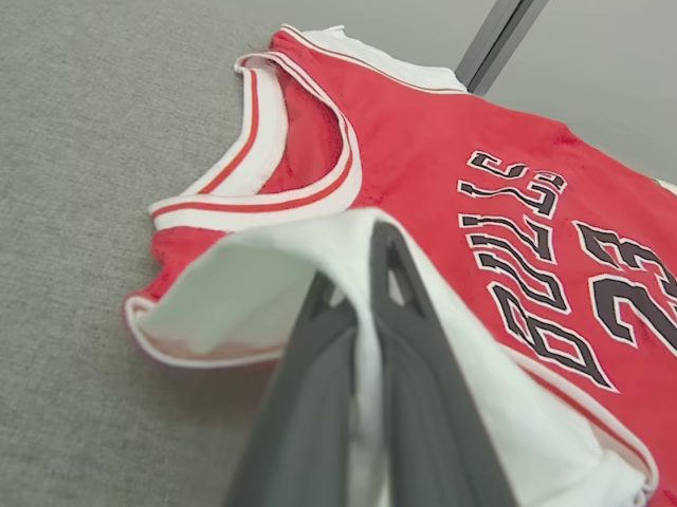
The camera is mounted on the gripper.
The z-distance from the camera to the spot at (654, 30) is twenty-six inches.
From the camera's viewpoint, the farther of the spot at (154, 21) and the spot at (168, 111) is the spot at (154, 21).
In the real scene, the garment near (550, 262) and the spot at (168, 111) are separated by eight inches, point to point.
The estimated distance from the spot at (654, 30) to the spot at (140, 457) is thirty-two inches.
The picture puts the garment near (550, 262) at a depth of eleven inches.
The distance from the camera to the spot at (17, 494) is six inches.
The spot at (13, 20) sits eleven inches from the camera.
